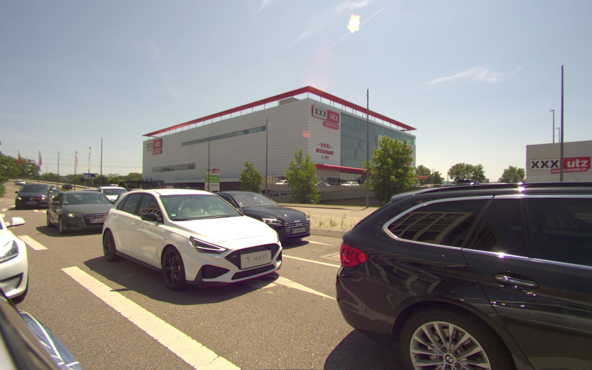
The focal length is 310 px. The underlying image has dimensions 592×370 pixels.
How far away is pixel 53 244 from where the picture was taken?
8.36m

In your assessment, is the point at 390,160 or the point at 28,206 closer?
the point at 28,206

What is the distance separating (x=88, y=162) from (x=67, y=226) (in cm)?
7606

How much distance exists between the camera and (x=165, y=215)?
4.87 m

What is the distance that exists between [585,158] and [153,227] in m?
36.2

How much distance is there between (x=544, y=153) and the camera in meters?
29.4

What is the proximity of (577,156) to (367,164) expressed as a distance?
1842 cm

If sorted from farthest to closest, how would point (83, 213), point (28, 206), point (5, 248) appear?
point (28, 206) > point (83, 213) > point (5, 248)

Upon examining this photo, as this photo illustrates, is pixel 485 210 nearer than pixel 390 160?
Yes

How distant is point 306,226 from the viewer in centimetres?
790

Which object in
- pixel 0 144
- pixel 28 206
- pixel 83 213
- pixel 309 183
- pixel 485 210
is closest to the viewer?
pixel 485 210

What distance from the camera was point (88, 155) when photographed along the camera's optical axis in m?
73.6

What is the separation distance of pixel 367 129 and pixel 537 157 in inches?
652

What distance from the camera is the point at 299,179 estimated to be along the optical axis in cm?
4250

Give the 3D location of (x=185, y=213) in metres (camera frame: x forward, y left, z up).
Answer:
(6.08, 2.10, -0.57)

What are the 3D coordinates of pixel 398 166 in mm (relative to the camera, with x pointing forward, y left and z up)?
(33809, -11818, 1881)

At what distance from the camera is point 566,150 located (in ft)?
92.5

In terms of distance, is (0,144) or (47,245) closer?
(47,245)

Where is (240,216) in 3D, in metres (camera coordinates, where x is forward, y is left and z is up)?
(5.56, 0.91, -0.57)

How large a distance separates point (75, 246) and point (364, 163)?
3182 cm

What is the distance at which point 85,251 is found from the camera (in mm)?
7293

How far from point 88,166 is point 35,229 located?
7387cm

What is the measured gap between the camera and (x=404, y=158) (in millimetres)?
33125
